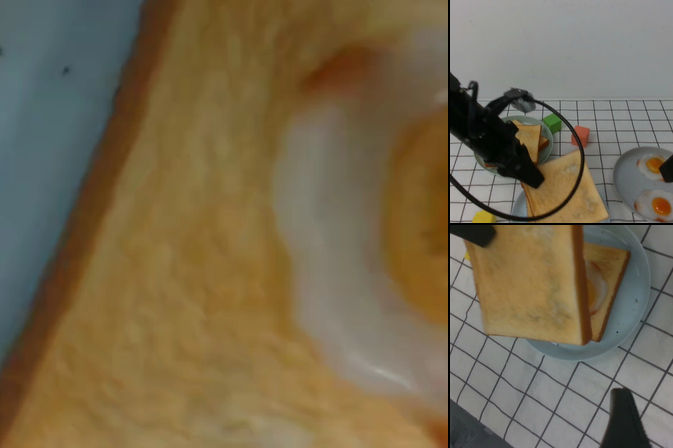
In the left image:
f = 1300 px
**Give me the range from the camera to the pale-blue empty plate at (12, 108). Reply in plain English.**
It's roughly 219 mm from the lens.

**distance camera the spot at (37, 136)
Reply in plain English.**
221 mm or so.

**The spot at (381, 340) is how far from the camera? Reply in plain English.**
The spot at (381, 340) sits about 218 mm away.

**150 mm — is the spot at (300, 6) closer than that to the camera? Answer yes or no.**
no

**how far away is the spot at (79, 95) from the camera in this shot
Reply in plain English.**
It's roughly 225 mm from the lens.

